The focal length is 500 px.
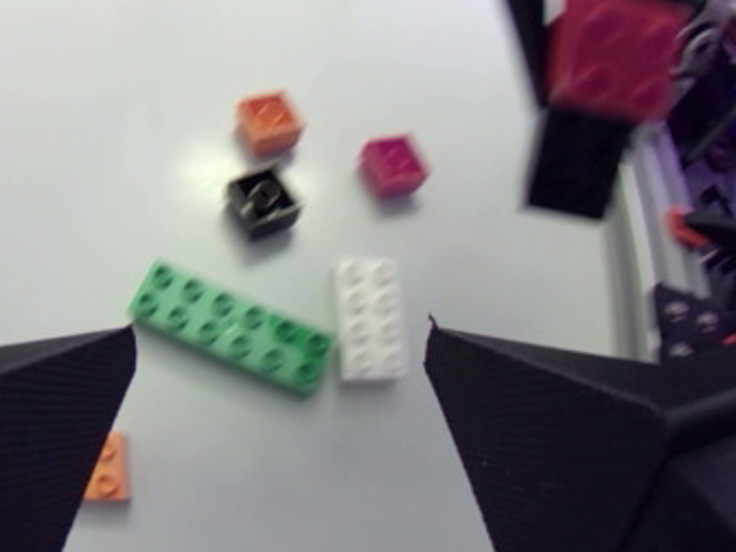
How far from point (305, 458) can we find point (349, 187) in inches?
6.68

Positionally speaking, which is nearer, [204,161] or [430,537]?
[430,537]

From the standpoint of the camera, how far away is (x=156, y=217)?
0.265 metres

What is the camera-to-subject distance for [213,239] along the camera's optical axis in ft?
0.887

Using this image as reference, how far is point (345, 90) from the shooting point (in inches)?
14.01

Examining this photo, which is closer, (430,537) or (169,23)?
(430,537)

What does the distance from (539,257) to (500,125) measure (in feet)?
0.403

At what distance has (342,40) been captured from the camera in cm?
38.3

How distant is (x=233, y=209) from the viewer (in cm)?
26.6

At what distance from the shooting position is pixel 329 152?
1.066ft

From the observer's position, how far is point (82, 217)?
24.8cm

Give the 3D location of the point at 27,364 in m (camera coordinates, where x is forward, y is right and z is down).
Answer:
(0.060, -0.049, 0.015)

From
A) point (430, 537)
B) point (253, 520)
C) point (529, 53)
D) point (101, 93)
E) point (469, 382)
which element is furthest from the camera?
point (101, 93)

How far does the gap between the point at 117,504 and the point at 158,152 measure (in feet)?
0.683

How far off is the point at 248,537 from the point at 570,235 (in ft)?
0.991

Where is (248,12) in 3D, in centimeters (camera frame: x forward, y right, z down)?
(36.7, -9.5, -22.1)

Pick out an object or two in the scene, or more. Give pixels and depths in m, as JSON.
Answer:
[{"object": "green brick", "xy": [231, 327], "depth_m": 0.233}]

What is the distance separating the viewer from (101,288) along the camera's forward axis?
0.778 ft
